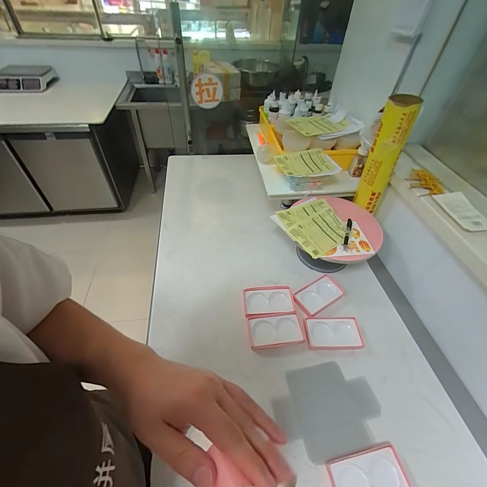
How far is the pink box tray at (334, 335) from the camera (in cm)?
69.6
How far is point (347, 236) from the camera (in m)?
0.767
